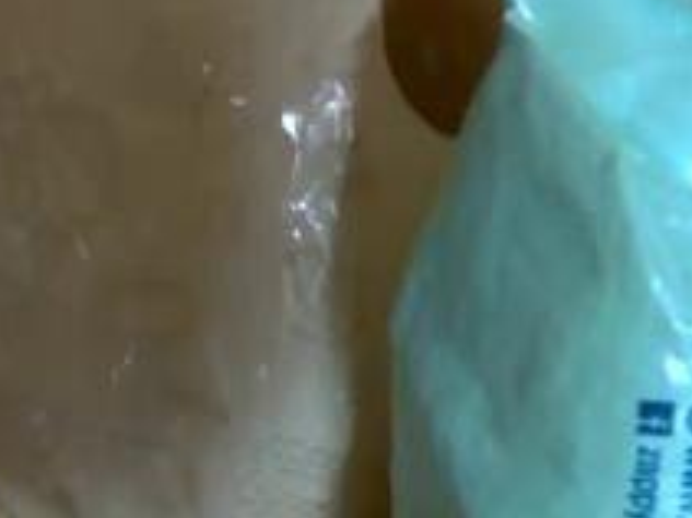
estimated 3D distance, the spot at pixel 687,77 to the spot at pixel 647,47 (m): 0.003
estimated 3D distance, the spot at pixel 165,424 to the spot at pixel 300,486 (m): 0.011
estimated 3D distance, the spot at pixel 24,60 to the spot at pixel 614,57 (m): 0.044
